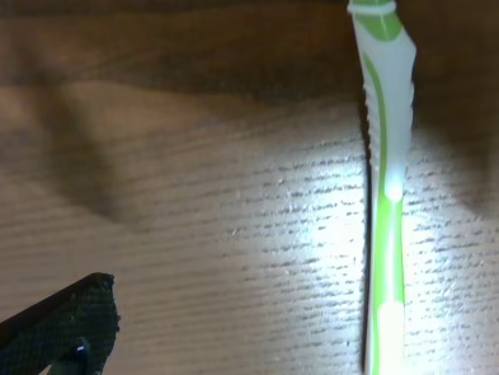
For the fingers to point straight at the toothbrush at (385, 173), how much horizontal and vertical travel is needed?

Right 0.8 inches / up 0.9 inches

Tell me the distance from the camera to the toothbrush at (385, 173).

3.9 inches

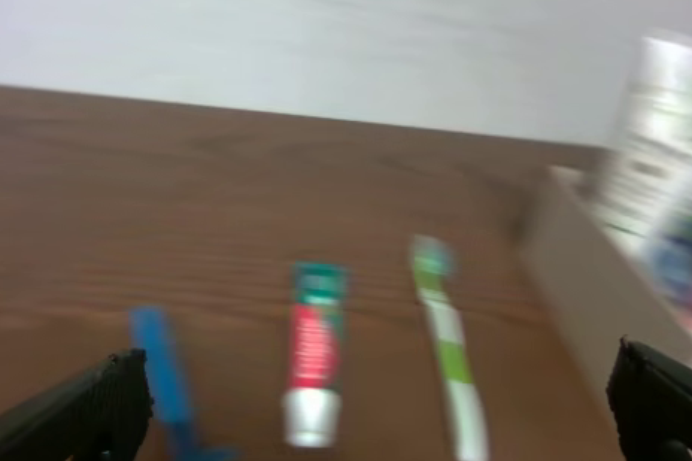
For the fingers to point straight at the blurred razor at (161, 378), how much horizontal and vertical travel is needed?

Left 4.5 inches / down 5.1 inches

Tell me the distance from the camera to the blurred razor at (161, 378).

10.3 inches

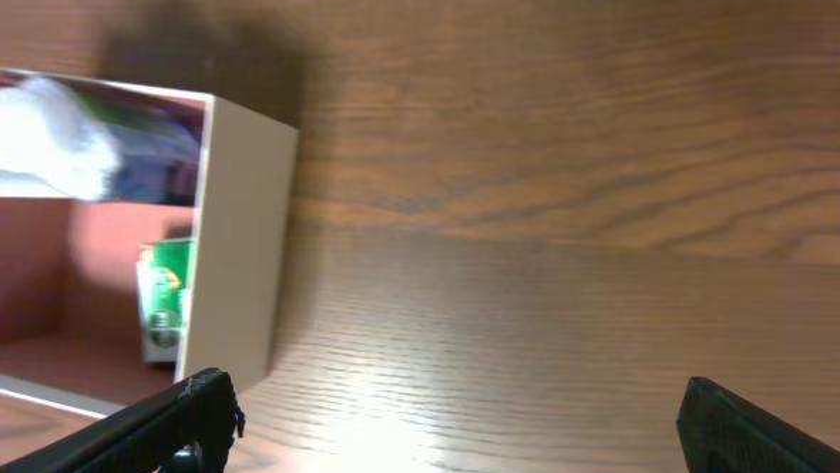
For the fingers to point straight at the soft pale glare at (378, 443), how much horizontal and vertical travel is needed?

Left 2.1 inches / down 7.8 inches

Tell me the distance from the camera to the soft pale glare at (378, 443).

13.0 inches

